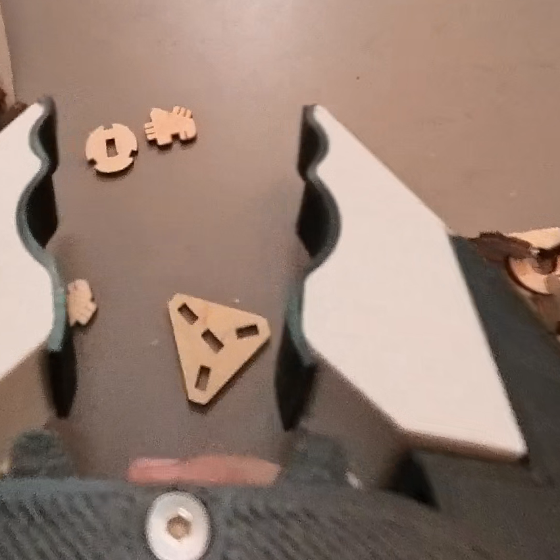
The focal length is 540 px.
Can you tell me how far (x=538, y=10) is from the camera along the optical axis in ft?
0.633

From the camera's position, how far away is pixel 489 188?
17.9cm

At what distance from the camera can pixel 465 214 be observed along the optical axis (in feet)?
0.581

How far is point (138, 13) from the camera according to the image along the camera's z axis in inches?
7.06

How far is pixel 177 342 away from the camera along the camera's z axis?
0.526ft

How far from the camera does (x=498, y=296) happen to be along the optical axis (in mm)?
88
